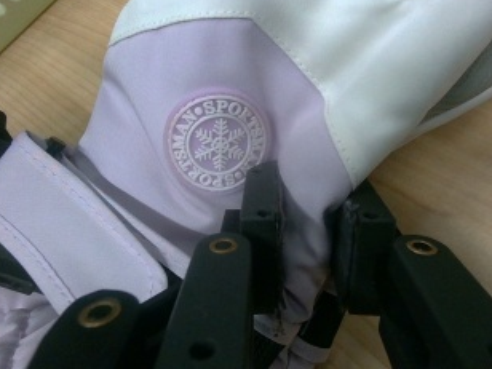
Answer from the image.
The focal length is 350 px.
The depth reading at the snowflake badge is 89 mm.
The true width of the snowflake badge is 25 mm.
